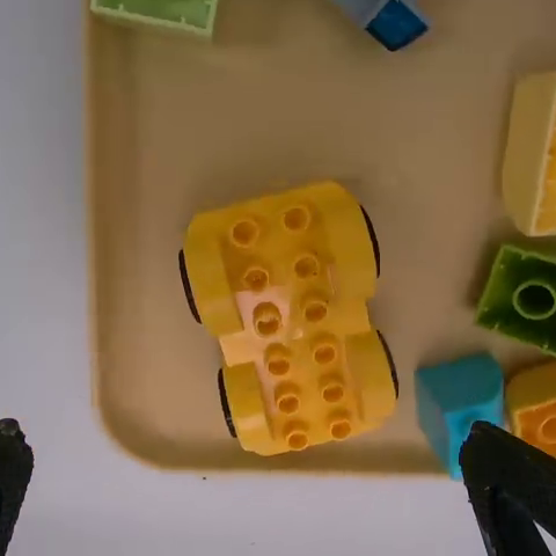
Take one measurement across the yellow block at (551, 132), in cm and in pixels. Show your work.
True size ≈ 5.0 cm
Endpoints: (551, 72), (551, 234)
Apparent size = 234 - 72 = 162 px
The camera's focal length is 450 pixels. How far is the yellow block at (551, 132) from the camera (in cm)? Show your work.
Distance from the camera = focal length × true size / apparent size = 450 × 5.0 / 162 = 13.9 cm
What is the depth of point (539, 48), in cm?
14.9
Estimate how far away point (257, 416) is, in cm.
15.9
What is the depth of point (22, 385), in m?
0.183
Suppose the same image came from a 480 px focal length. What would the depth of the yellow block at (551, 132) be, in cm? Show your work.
Distance from the camera = focal length × true size / apparent size = 480 × 5.0 / 162 = 14.8 cm
